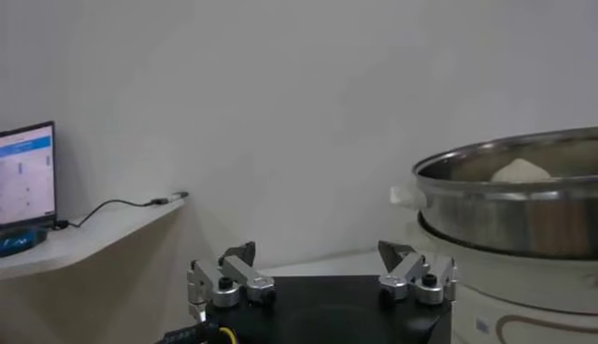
the surface at (78, 293) depth estimate: 828 mm
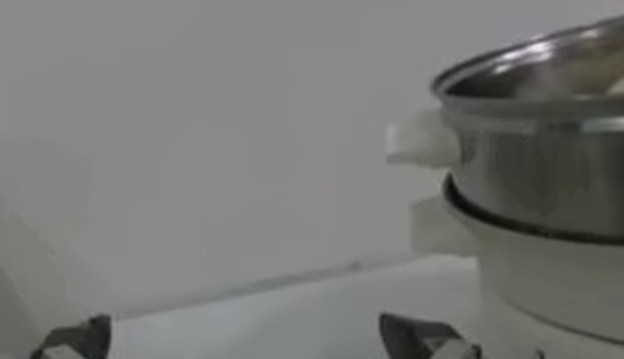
the surface at (514, 33) depth estimate: 700 mm
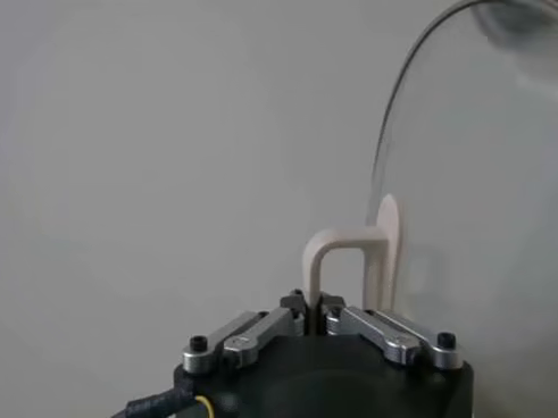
the surface at (283, 207) depth estimate: 609 mm
